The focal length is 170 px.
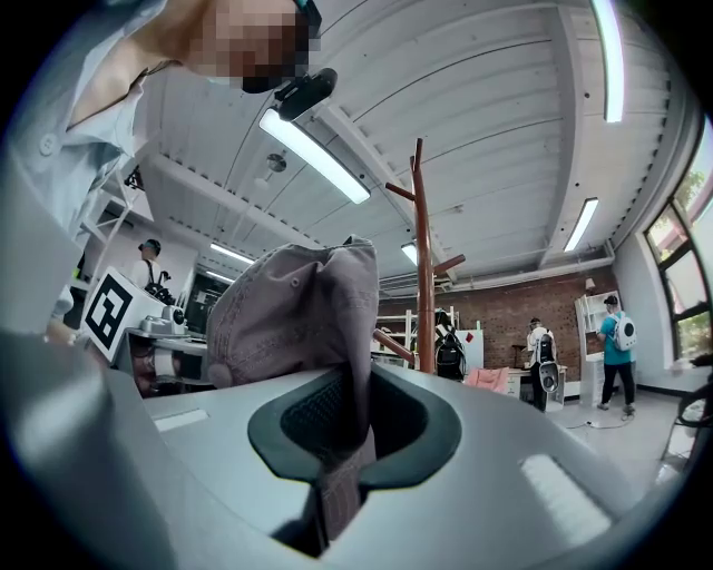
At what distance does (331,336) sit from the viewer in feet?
0.348

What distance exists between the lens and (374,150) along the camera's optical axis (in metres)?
1.408

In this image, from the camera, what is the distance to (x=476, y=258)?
2.946 metres

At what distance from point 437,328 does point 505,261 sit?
103.53 inches

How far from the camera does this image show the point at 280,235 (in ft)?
9.095

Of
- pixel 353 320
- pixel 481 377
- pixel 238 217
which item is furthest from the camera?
pixel 238 217

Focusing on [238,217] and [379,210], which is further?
[238,217]

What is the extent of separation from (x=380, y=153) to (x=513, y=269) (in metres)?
3.739

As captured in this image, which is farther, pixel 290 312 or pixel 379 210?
pixel 379 210

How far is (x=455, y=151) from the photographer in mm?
1287

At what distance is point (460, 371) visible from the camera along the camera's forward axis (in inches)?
52.18

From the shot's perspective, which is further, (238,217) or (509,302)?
(509,302)

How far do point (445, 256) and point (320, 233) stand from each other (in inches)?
91.90

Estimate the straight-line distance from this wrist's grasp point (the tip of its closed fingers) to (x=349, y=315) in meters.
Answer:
0.034

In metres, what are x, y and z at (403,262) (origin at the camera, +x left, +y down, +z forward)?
(-0.963, -0.412, 3.519)

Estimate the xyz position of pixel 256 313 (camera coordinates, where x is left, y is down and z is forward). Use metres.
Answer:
(0.071, 0.022, 0.106)

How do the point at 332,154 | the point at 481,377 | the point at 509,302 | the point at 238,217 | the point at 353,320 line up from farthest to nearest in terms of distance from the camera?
the point at 509,302 → the point at 238,217 → the point at 481,377 → the point at 332,154 → the point at 353,320

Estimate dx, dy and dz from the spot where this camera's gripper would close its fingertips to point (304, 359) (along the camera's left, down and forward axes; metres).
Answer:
(0.030, 0.001, 0.000)

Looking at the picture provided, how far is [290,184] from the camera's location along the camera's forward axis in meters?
1.927

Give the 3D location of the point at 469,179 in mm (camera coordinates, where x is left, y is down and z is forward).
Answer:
(-1255, -1154, 1533)

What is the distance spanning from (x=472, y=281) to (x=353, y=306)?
162.13 inches

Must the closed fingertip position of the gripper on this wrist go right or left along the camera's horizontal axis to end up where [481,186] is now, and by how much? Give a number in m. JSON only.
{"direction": "right", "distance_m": 1.449}

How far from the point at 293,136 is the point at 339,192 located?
3.255 feet

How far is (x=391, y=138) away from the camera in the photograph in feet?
4.283

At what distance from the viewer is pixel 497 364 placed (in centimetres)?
262.6

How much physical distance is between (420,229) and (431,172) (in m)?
1.754

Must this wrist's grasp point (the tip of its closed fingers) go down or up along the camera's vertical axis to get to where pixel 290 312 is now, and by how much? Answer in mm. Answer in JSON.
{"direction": "up", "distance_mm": 32}
